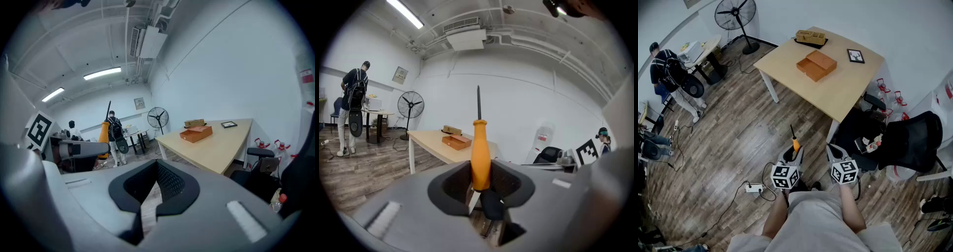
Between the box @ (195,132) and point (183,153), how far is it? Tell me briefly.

I'd say 1.1 feet.

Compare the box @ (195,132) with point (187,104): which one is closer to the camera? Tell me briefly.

The box @ (195,132) is the nearer one.

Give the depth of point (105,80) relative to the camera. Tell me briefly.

8.2 feet or so.

